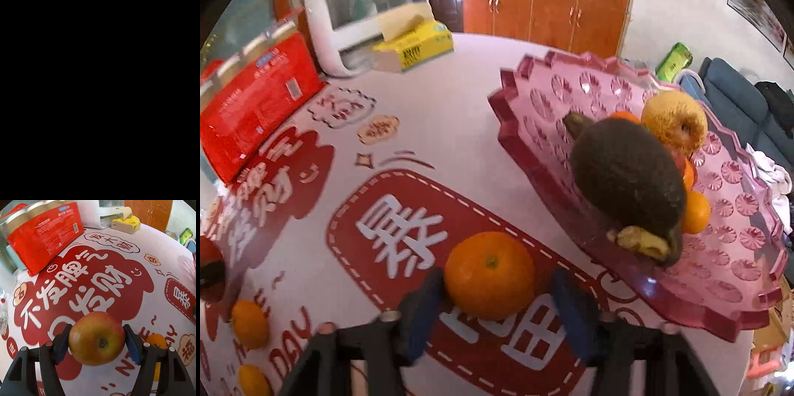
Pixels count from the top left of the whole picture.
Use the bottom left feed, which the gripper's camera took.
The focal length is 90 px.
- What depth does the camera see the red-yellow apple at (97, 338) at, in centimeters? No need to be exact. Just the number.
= 8
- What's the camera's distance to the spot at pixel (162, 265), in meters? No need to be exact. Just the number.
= 0.22
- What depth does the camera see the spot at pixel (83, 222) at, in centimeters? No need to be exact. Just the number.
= 32
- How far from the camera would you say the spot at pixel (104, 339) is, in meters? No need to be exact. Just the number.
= 0.08
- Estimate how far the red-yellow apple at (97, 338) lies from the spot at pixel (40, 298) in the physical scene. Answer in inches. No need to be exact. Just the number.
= 7
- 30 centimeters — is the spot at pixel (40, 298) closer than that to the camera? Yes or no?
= yes
